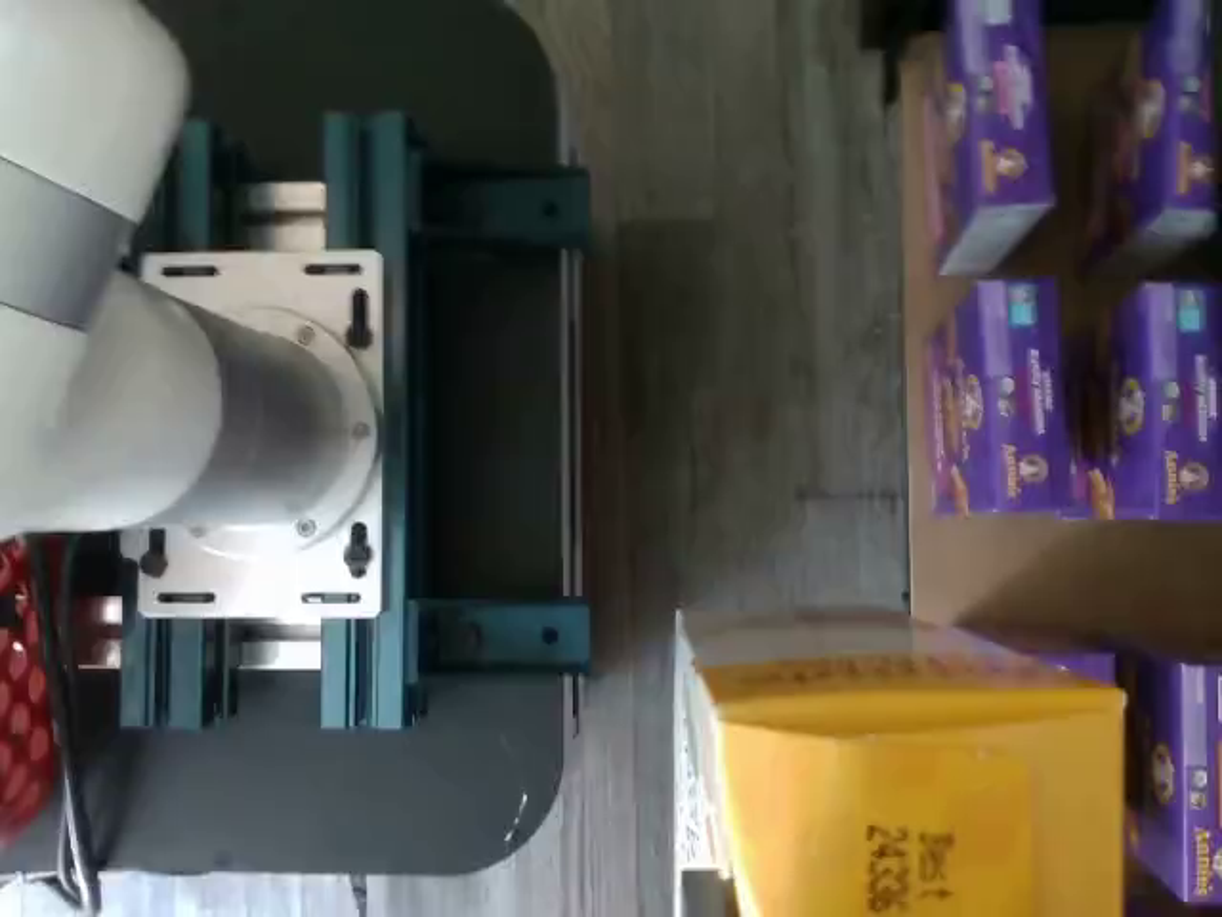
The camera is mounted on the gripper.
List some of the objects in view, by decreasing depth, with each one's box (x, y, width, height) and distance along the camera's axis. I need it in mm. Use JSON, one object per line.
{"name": "brown cardboard box", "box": [901, 27, 321, 617], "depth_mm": 865}
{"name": "purple box", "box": [1086, 0, 130, 273], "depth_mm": 709}
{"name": "purple box", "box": [926, 0, 128, 275], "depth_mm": 694}
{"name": "purple box", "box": [930, 279, 137, 237], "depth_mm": 687}
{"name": "purple box", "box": [1119, 653, 103, 251], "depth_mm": 670}
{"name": "purple box", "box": [1109, 283, 113, 237], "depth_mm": 669}
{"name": "red dotted object", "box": [0, 541, 57, 307], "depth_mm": 608}

